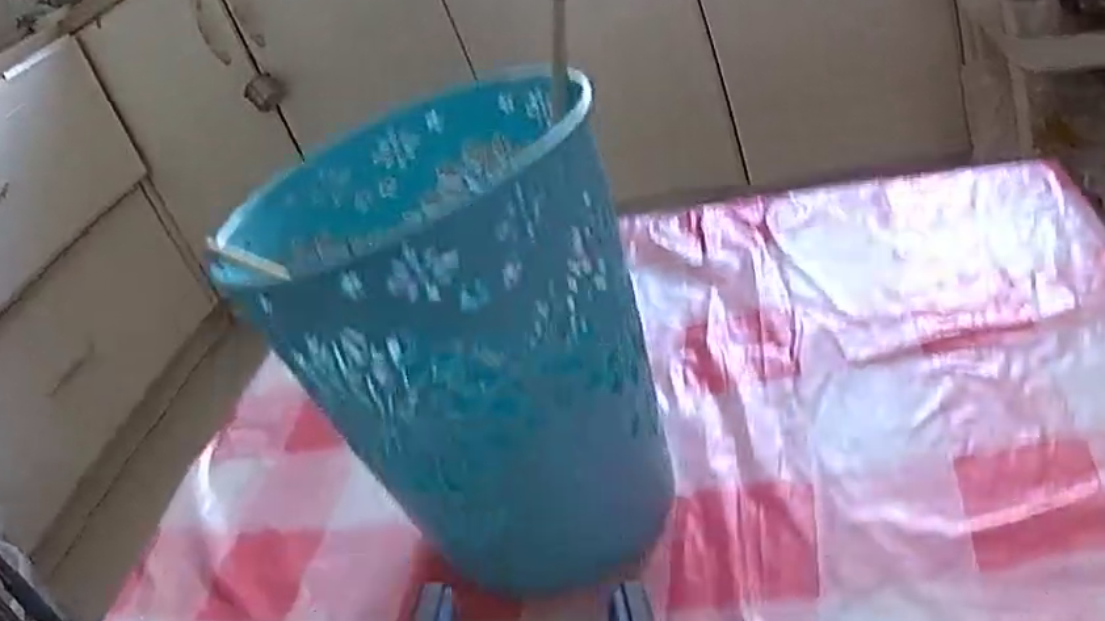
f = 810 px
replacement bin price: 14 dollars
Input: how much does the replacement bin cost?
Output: it costs 14 dollars.
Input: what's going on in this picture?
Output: a teal plastic bin with flower-shaped cutouts sits on a shiny red and white checked tablecloth, with pale cabinets behind it.
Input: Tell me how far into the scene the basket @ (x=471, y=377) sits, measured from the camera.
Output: 8.9 inches
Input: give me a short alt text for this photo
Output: teal floral bin on a checked tablecloth
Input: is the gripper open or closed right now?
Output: it's open, with a gap between the two fingertips.
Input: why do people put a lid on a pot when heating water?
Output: the lid traps heat so the water boils faster.
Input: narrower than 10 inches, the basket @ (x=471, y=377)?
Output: Yes
